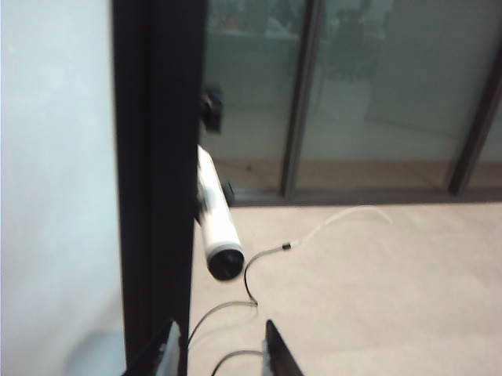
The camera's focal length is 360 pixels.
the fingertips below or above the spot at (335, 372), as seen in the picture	above
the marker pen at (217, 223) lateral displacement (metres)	0.009 left
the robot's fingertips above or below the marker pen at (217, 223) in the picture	below
